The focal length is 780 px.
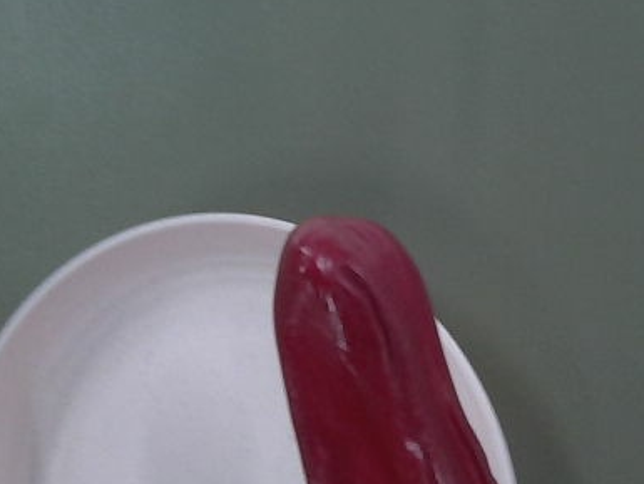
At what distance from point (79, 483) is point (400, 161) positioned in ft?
0.561

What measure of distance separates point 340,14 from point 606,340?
0.158 metres

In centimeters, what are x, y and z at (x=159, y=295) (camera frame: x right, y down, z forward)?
(-6.0, 2.0, 29.4)

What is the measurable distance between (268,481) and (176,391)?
49 mm

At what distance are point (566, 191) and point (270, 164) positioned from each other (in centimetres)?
11.2

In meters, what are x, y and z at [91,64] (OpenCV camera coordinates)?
(-0.094, -0.073, 0.331)

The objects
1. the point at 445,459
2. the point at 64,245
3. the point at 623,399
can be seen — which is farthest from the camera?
the point at 64,245

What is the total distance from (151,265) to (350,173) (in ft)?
0.264

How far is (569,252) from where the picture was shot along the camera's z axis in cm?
26.6

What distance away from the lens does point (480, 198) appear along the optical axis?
0.912ft

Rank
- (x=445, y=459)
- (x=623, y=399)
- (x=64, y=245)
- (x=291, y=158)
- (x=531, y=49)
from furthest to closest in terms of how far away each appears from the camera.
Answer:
(x=64, y=245), (x=291, y=158), (x=531, y=49), (x=623, y=399), (x=445, y=459)

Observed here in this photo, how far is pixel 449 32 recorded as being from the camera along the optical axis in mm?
290

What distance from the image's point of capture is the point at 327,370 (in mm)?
148

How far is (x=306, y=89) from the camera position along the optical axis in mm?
303

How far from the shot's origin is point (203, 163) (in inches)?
12.24

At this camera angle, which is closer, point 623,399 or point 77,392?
point 623,399

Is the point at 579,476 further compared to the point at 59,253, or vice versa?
the point at 59,253

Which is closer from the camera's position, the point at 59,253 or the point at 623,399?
the point at 623,399

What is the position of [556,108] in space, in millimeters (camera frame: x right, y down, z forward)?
(84, -48, 274)

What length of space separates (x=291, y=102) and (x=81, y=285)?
0.103 metres

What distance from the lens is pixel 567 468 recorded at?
10.09 inches

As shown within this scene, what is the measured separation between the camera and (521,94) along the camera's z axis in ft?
0.915

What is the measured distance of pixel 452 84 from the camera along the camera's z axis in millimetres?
287
